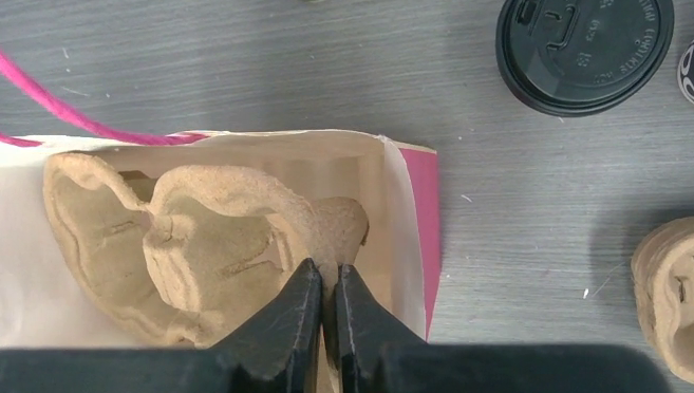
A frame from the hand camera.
[request] Depth of the spot at pixel x=603, y=66 from the viewer?
1) 12.2 cm 2) 51.7 cm 3) 5.9 cm 4) 25.1 cm
[reply] 4
[request] Which is closer to where the photo was taken from, the spot at pixel x=175, y=89 or the spot at pixel x=232, y=225?
1) the spot at pixel x=232, y=225 2) the spot at pixel x=175, y=89
[reply] 1
[request] Range to the spot at pixel x=277, y=311?
1) 6.5 cm 2) 10.0 cm
[reply] 2
[request] Depth to the spot at pixel x=216, y=117, please.
1) 44.3 cm 2) 26.0 cm
[reply] 1
